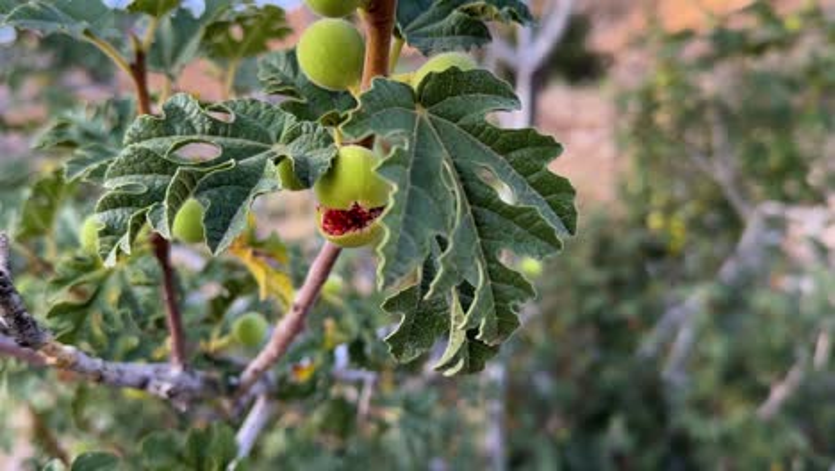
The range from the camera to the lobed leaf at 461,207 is 349 millimeters.
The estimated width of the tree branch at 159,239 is 7 millimeters.
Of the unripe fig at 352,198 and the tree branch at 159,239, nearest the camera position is the unripe fig.
